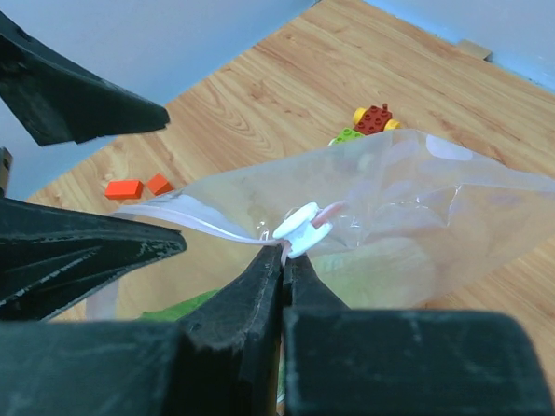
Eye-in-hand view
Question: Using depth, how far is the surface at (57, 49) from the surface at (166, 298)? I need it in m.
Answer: 0.388

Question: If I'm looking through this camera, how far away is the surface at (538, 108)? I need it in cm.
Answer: 51.5

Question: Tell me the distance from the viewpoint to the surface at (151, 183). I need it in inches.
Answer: 22.3

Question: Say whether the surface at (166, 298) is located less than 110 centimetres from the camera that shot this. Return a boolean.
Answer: True

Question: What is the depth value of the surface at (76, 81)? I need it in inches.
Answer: 8.4

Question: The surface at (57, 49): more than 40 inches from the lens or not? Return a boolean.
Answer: False

